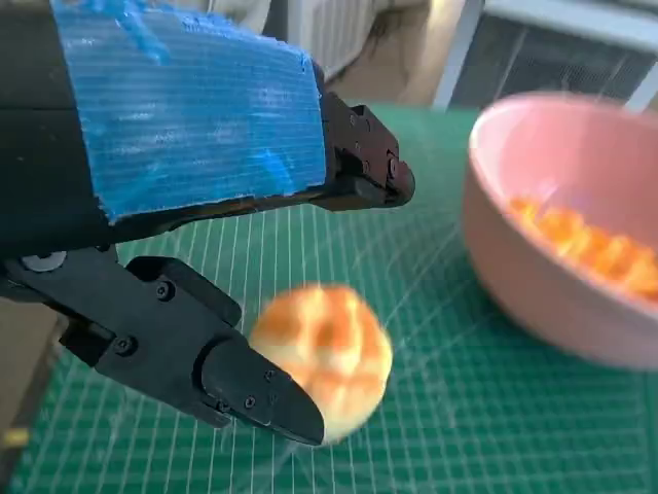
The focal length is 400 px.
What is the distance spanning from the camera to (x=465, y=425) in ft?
0.70

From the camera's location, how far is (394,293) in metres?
0.27

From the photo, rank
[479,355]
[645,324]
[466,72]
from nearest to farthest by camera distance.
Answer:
1. [645,324]
2. [479,355]
3. [466,72]

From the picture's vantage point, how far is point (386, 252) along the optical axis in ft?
0.97

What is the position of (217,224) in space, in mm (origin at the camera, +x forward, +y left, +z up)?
(294, 80, 18)

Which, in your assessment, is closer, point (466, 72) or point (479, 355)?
point (479, 355)

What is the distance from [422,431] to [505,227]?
11.3 centimetres

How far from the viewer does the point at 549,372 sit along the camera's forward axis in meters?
0.24

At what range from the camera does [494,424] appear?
0.710 ft

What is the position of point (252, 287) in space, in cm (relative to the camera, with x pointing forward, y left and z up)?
(26.0, 4.9, -2.4)

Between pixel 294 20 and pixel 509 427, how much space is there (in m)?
1.45

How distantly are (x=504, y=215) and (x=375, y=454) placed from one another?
0.13 meters

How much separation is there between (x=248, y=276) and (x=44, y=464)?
139mm

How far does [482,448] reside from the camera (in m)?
0.21

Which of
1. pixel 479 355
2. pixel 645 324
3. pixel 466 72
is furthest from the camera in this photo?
pixel 466 72

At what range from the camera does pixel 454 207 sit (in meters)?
0.34

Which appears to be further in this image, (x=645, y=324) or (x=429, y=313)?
(x=429, y=313)

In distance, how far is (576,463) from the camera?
0.21 metres

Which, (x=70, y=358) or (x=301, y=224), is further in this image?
(x=301, y=224)

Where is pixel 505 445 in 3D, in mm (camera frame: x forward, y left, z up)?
(210, -93, -102)

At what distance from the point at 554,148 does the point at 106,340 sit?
1.013ft

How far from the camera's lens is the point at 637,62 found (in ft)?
3.39

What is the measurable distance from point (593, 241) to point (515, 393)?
0.340 feet
